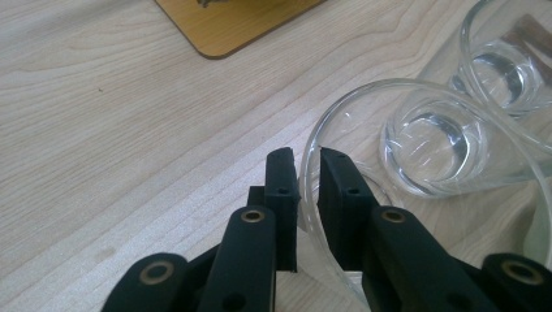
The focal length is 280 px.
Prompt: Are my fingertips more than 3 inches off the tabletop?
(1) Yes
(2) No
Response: (2) No

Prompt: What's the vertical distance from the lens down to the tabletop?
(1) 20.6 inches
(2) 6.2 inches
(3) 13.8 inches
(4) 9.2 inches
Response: (2) 6.2 inches

